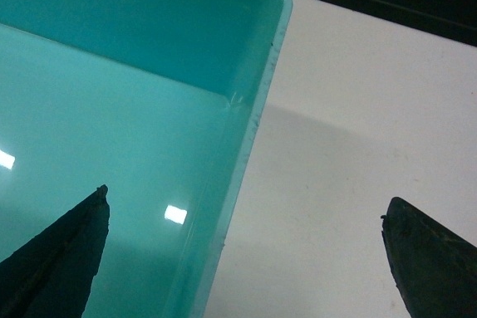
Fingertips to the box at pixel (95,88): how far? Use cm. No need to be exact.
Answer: about 16 centimeters
